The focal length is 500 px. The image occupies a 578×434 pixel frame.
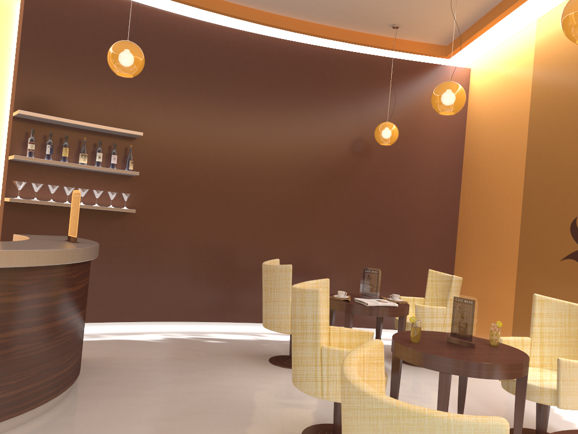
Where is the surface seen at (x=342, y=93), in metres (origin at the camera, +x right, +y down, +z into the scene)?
(0.72, -1.66, 6.72)

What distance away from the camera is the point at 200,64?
6.15 m

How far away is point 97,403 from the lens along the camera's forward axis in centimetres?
357

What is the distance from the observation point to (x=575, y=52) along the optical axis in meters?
4.79

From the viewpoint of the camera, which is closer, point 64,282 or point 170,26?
point 64,282

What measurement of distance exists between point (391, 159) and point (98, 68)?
384 cm

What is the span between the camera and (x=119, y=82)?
18.7ft

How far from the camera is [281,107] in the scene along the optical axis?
6522 millimetres

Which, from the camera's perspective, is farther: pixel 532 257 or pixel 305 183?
pixel 305 183

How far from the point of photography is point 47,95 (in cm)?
529

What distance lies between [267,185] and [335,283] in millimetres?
1590

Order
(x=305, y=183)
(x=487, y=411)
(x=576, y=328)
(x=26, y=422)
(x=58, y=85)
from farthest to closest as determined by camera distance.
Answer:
(x=305, y=183) > (x=58, y=85) > (x=487, y=411) > (x=576, y=328) > (x=26, y=422)

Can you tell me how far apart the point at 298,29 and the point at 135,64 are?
2900mm

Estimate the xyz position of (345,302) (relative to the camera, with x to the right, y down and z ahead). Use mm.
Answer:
(557, 842, 4964)

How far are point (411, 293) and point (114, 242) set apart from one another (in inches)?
155

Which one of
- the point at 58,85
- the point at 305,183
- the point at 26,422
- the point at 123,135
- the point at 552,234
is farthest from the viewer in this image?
the point at 305,183

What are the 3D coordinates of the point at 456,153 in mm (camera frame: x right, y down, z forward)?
(2327, -883, 6959)

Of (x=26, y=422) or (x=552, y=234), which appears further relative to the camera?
(x=552, y=234)

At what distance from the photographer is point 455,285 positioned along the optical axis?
5.29 meters

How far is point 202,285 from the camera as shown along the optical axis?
6206mm

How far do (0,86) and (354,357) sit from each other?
5.74m

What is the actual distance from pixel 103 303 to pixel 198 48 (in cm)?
324

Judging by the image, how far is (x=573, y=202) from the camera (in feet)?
15.2
